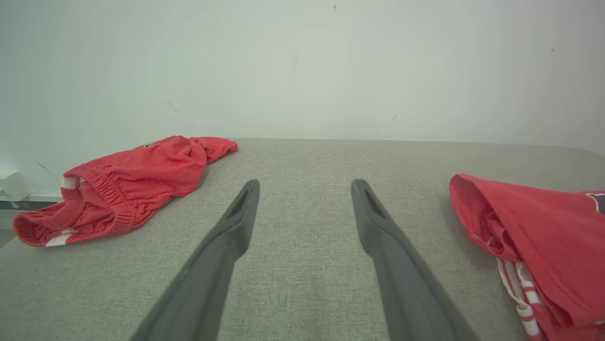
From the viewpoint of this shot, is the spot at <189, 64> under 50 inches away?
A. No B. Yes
B.
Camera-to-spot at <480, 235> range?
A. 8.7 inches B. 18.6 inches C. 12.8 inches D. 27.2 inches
A.
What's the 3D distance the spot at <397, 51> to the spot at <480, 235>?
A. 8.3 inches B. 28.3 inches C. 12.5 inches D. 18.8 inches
D.
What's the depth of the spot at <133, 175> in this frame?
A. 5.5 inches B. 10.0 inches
B.
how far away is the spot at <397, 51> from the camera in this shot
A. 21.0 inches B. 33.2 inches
A.
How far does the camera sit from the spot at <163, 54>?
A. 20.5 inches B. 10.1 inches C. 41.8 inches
A.
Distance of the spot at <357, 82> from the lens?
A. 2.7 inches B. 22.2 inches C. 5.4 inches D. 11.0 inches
B.
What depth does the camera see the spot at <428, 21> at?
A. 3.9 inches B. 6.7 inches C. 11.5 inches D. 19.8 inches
D.
